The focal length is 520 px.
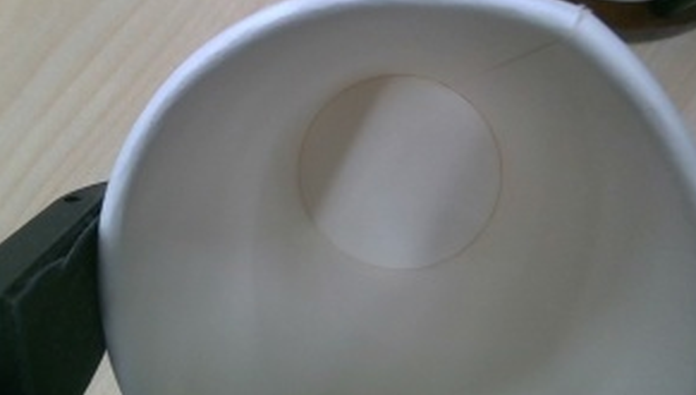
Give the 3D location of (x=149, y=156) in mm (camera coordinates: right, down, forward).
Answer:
(-26, -5, 67)

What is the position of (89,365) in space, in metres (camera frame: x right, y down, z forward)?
(-0.035, 0.023, 0.070)

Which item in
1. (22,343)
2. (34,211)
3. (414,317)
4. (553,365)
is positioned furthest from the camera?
(34,211)

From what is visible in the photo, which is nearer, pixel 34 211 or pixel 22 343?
pixel 22 343

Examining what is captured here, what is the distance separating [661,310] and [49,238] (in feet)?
0.255

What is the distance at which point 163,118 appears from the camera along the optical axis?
0.063 metres

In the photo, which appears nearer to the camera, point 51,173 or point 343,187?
point 343,187

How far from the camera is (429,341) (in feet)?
0.321

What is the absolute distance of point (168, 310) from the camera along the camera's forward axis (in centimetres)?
8.0

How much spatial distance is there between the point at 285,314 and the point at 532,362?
42 mm

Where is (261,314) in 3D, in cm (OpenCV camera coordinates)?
(-1.6, 2.1, 9.4)

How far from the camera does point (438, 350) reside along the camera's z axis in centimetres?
9.6

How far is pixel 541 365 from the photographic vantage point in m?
0.082

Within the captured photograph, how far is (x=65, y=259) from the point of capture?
6.3 cm

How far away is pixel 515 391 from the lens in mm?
82

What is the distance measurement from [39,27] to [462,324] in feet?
0.567

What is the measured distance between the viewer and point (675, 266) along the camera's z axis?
2.51 inches

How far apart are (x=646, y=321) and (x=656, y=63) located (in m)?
0.136

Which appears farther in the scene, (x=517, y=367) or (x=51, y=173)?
(x=51, y=173)

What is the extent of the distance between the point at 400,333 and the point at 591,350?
34 millimetres

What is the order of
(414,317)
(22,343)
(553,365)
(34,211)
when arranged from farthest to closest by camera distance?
(34,211)
(414,317)
(553,365)
(22,343)

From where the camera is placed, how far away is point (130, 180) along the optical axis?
0.067 m
